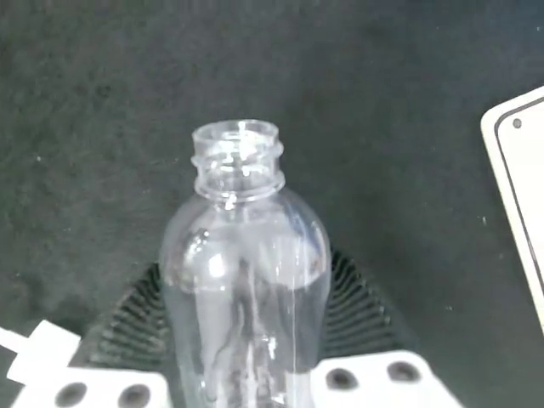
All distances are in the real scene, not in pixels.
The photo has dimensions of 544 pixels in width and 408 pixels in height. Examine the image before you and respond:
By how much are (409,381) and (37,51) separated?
0.175 metres

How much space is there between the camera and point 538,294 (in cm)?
18.6

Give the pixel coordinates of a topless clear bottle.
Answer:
[242,247]

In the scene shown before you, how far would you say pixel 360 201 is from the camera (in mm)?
177

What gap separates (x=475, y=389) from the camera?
191mm

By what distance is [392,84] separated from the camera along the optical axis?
173 millimetres

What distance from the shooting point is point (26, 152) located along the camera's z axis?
0.161 meters

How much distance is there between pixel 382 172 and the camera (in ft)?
0.579

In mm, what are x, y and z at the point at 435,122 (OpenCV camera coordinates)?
(77, -35, 176)

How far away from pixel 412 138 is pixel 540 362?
13.2 centimetres

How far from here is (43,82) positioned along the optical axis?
0.159 meters

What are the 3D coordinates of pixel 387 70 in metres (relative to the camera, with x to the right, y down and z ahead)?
(0.053, -0.057, 0.172)

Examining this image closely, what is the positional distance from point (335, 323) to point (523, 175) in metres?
0.138

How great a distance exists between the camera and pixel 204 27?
163 mm

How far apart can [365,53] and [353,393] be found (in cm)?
14.2
